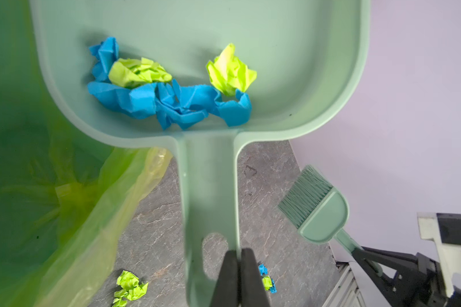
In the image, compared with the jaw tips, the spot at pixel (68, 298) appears lower.
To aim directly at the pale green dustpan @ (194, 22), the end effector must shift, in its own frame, up.
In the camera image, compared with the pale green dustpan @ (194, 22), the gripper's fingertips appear lower.
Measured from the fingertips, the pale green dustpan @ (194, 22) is 123 millimeters away.
